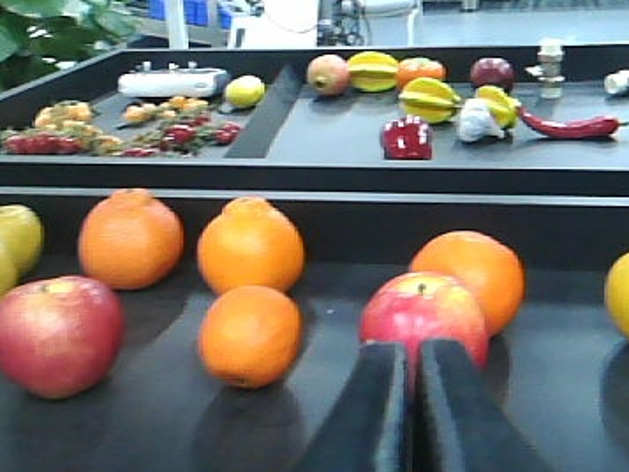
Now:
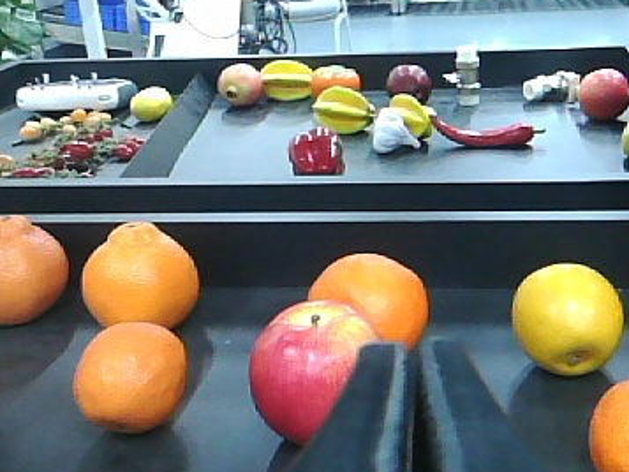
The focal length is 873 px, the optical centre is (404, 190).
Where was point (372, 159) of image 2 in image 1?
[458, 147]
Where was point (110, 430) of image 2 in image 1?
[229, 384]
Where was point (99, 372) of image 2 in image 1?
[223, 330]
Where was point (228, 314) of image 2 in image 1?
[329, 286]
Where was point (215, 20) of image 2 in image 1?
[295, 14]
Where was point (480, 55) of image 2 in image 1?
[564, 49]
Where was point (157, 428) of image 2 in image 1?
[272, 385]
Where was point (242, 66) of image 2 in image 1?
[329, 57]
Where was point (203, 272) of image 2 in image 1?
[307, 245]
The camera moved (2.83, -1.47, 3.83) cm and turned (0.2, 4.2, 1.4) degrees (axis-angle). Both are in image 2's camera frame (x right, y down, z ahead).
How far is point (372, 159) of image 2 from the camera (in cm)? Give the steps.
Match in image 1: (458, 147)
Lens distortion: small
With the camera's turn undone = (458, 147) rotated by (-0.2, -4.2, -1.4) degrees = (393, 150)
Disparity in x = 393 - 372 = 21 px
Pixels from centre = 393 - 404 = -11 px
Depth = (focal length * move right - pixels from centre * move ahead) / disparity = (873 * 2.83 - (-11) * 3.83) / 21 = (2470.59 - (-42.13)) / 21 = 2512.72 / 21 = 119.7 cm
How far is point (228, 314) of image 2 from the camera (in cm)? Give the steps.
Match in image 1: (329, 286)
Lens distortion: small
With the camera's turn undone = (329, 286) rotated by (-0.2, -4.2, -1.4) degrees = (266, 293)
Disparity in x = 266 - 228 = 38 px
Pixels from centre = 266 - 404 = -138 px
Depth = (focal length * move right - pixels from centre * move ahead) / disparity = (873 * 2.83 - (-138) * 3.83) / 38 = (2470.59 - (-528.54)) / 38 = 2999.13 / 38 = 78.9 cm
